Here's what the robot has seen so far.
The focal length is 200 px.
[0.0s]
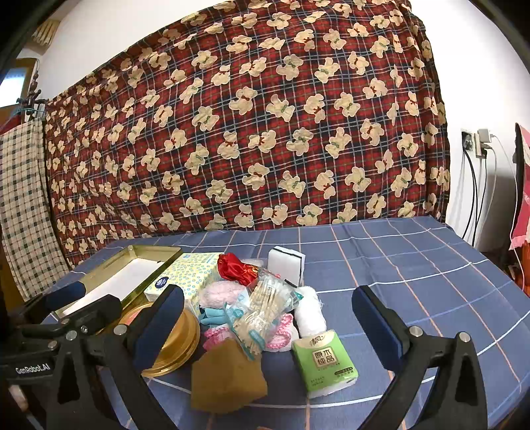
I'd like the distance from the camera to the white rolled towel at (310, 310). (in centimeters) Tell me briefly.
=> It's 23.0 cm away.
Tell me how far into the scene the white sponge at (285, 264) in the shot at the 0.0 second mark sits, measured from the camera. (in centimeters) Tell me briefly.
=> 30.6 cm or so.
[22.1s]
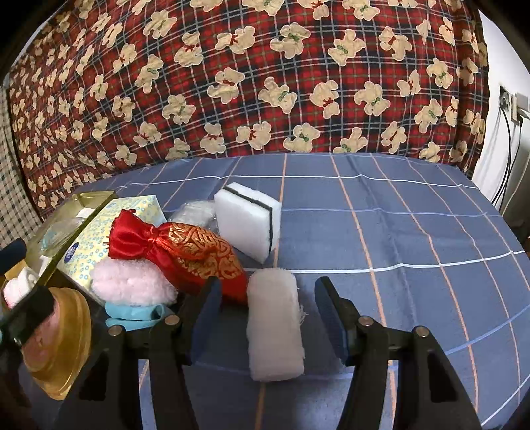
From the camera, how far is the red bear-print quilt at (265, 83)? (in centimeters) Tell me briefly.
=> The depth is 30.4 cm.
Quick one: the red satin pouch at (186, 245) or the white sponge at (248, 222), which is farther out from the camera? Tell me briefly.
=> The white sponge is deeper.
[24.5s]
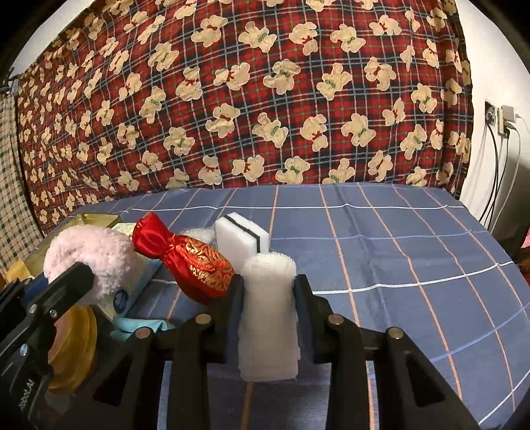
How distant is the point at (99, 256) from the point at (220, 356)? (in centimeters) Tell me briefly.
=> ~8.8 cm
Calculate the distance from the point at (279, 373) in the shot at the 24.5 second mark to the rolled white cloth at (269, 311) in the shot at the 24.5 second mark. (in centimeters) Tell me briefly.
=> About 3.8 cm.
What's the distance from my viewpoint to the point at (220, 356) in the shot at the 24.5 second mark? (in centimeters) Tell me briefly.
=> Roughly 6.3 cm.
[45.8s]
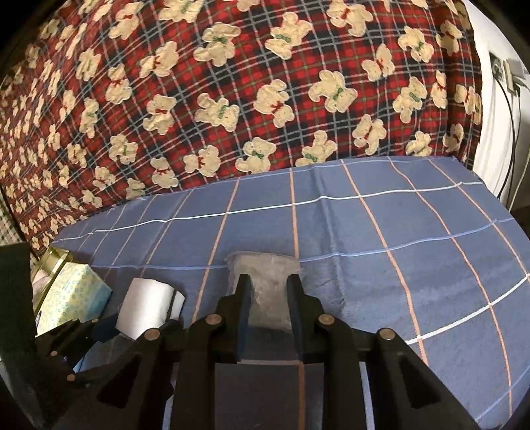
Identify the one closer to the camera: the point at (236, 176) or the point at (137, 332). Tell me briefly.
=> The point at (137, 332) is closer to the camera.
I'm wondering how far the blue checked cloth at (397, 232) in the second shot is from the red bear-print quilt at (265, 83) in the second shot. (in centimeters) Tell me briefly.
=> Around 32.7 cm, point to point.
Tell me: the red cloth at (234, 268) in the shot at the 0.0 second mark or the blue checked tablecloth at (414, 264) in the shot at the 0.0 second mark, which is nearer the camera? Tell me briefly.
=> The red cloth is nearer the lens.
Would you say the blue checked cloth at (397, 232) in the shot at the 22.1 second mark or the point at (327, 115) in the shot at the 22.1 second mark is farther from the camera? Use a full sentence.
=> I think the point at (327, 115) in the shot at the 22.1 second mark.
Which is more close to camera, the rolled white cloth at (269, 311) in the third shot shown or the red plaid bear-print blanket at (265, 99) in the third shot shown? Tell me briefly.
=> Closer: the rolled white cloth
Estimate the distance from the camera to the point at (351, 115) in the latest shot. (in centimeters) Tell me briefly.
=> Maybe 27.0 cm.
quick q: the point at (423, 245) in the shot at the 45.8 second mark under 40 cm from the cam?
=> yes
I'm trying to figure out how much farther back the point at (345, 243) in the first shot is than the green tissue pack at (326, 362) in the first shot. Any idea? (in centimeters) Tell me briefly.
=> Approximately 28.2 cm.
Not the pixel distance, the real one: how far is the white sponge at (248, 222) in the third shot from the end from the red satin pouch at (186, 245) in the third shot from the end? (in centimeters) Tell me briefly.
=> It comes to 5.3 cm.
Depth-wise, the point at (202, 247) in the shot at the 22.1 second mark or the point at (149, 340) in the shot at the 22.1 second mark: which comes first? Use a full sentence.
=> It's the point at (149, 340) in the shot at the 22.1 second mark.
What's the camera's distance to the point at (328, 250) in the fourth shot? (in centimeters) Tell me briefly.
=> Close to 18.6 cm.
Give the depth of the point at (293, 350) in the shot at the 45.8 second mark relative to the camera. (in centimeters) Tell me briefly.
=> Close to 12.3 cm.
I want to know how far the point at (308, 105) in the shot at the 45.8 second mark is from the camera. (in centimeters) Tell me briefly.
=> I'd say 26.9 cm.
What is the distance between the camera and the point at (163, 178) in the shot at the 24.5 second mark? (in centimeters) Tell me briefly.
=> Estimated at 44.5 cm.
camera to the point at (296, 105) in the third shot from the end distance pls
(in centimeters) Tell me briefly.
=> Close to 33.3 cm.
